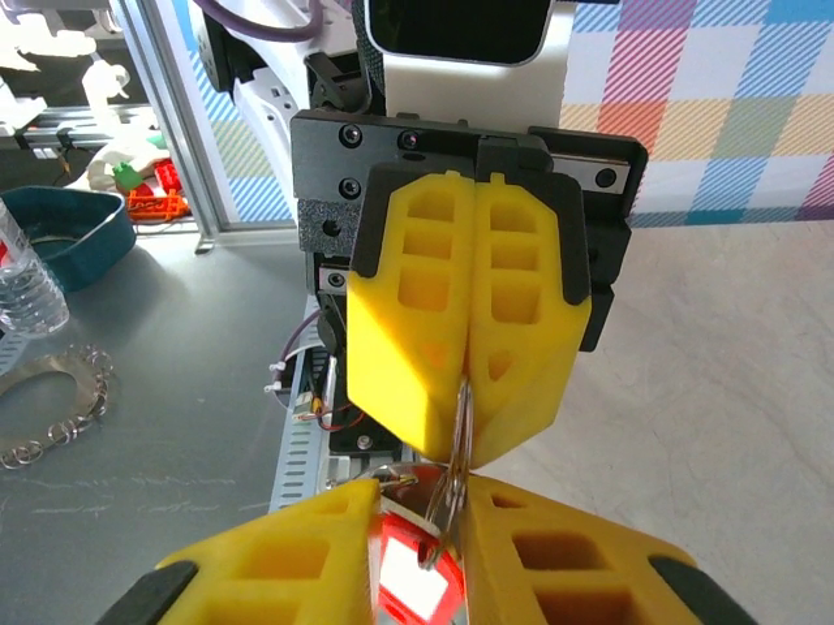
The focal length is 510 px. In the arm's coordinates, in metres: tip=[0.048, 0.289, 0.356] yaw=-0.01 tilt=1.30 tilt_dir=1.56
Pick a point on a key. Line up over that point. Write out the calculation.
Key: pixel (408, 573)
Spot straight below the gripper: (419, 533)
Error right in the picture ≈ -0.003 m
Error up in the picture ≈ -0.002 m
Picture right, in the arm's axes = (cos(yaw), sin(yaw)) = (cos(-0.01), sin(-0.01)) = (1.000, -0.010)
Picture up, in the arm's axes = (-sin(yaw), cos(yaw)) = (0.010, 1.000)
Move = error right × picture right + error up × picture up = -0.003 × (1.000, -0.010) + (-0.002) × (0.010, 1.000) = (-0.003, -0.002) m
Target = tip + move = (0.048, 0.289) + (-0.003, -0.002) = (0.045, 0.287) m
Length of the move = √((-0.003)² + (-0.002)²) = 0.004 m
Lined up already (within 0.02 m)? 0.004 < 0.02, so yes
